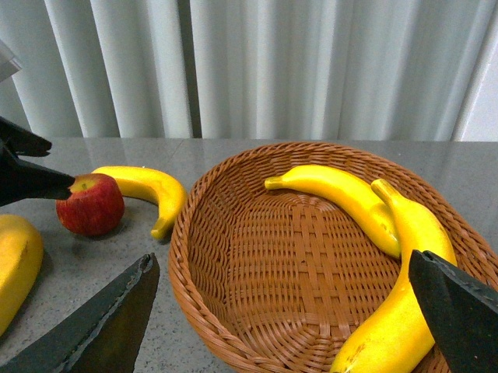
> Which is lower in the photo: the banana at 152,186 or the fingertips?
The fingertips.
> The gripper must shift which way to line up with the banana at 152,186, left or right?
Left.
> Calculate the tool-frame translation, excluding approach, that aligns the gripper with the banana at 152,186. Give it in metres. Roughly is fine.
Left: 0.13 metres and down: 0.12 metres.
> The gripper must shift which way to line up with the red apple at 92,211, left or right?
Left.
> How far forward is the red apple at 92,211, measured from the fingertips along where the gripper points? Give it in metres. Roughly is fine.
0.20 metres.
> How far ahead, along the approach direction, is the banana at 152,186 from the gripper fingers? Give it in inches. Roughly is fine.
10 inches.
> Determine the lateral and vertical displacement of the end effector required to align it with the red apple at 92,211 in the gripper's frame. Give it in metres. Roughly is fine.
Left: 0.18 metres and down: 0.12 metres.
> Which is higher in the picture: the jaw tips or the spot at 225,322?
The jaw tips.
